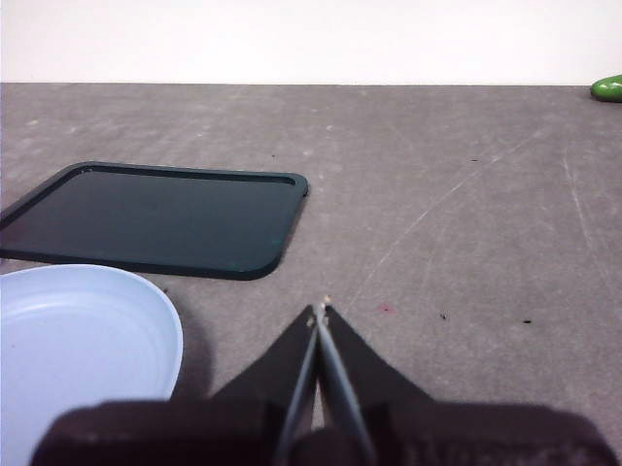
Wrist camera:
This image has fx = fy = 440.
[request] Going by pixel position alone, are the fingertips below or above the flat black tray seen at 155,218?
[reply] below
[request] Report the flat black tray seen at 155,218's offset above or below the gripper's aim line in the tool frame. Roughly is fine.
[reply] 6 cm down
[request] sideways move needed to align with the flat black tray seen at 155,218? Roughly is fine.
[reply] 15 cm to the left
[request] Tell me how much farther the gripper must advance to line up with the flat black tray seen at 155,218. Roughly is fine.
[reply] 27 cm
